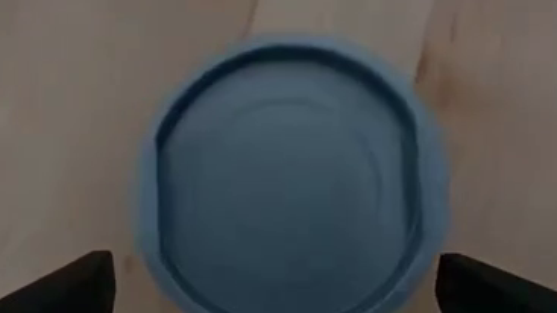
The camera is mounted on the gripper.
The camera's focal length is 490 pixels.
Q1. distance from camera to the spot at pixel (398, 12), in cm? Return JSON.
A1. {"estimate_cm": 13.9}

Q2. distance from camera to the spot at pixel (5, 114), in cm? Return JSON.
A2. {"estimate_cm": 13.3}

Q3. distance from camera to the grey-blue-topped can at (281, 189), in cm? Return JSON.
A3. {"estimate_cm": 10.7}

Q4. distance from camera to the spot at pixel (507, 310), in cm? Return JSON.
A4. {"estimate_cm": 8.5}

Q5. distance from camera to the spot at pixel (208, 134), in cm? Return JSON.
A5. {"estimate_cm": 10.7}

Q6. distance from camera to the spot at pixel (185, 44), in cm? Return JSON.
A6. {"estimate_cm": 13.7}

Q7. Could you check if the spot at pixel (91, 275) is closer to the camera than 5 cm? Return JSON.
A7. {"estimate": false}

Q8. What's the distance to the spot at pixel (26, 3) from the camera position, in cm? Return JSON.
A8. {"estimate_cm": 13.7}

